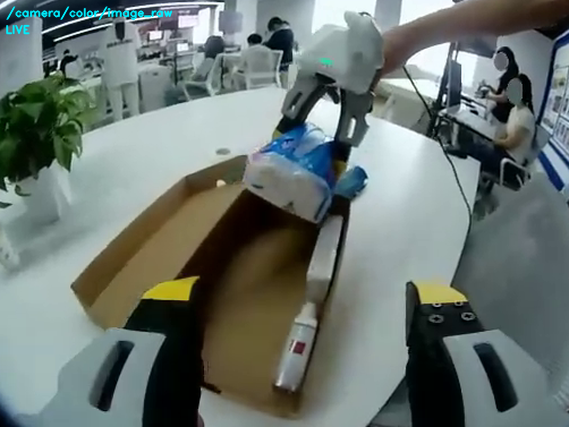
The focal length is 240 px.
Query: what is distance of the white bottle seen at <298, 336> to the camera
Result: ~24.1 cm
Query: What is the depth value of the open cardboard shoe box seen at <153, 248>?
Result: ~30.8 cm
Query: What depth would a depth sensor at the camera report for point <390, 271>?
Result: ~34.7 cm
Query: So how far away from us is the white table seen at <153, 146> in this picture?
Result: ~62.8 cm
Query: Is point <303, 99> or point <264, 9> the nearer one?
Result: Point <303, 99>
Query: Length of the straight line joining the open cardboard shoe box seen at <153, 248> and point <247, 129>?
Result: ~53.9 cm
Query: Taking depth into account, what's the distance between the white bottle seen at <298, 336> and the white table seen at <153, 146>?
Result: ~65.2 cm
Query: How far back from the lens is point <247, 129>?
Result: ~73.4 cm
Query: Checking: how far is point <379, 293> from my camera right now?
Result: ~31.7 cm
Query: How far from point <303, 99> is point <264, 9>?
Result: ~735.6 cm
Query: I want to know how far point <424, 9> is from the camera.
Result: ~287.7 cm
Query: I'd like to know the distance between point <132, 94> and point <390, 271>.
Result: ~291.7 cm
